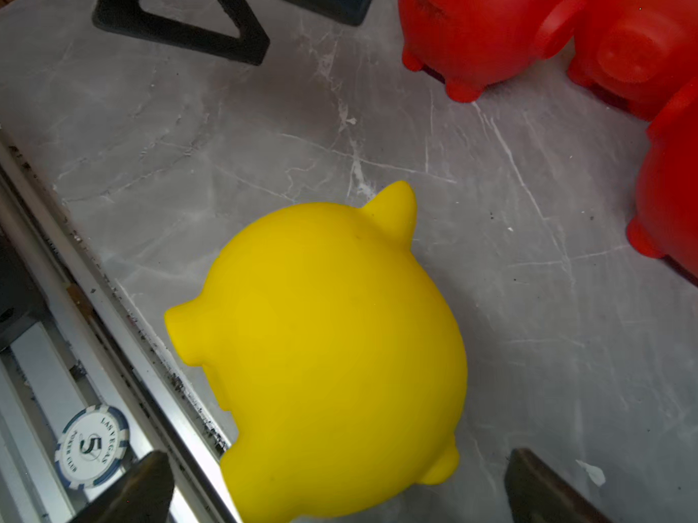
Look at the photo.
fingers to the yellow piggy bank at x=320, y=334 forward along the gripper's axis (cm): 2
the red piggy bank at x=479, y=25 along-axis distance ahead of gripper (cm): 18
the red piggy bank at x=479, y=25 sideways correction (cm): right by 8
Image vertical correction to aim the jaws at the yellow piggy bank at x=320, y=334: up
the red piggy bank at x=479, y=25 height off gripper centerline, wrist view (cm): up by 12
